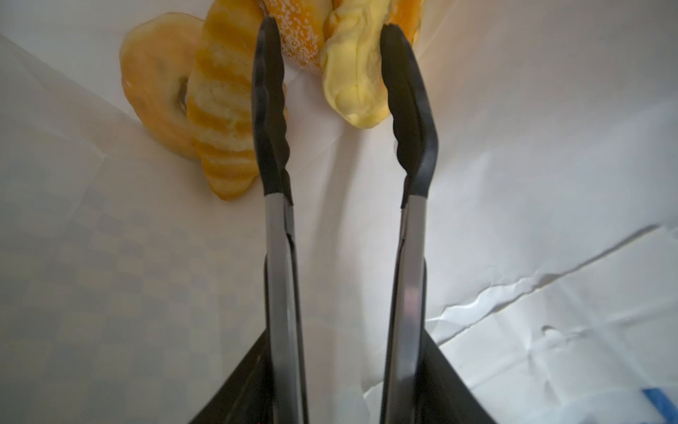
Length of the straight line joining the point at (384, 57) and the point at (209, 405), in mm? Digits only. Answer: 135
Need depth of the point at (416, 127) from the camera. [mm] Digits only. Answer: 89
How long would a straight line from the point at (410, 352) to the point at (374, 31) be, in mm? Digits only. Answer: 146
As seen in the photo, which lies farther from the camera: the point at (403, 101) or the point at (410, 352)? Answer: point at (403, 101)
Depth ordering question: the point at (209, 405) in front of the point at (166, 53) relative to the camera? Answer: Yes.
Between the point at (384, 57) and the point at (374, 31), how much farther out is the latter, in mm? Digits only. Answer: 20
